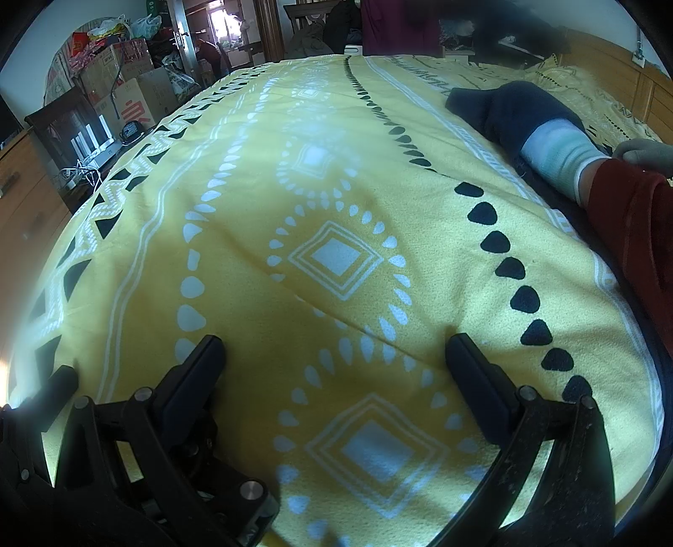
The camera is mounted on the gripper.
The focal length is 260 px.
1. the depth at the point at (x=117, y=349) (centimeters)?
10.0 cm
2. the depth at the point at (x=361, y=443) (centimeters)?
7.7 cm
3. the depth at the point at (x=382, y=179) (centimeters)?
17.3 cm
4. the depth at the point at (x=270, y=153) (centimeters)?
22.1 cm
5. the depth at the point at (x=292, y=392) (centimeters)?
9.1 cm
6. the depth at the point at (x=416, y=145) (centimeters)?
22.3 cm
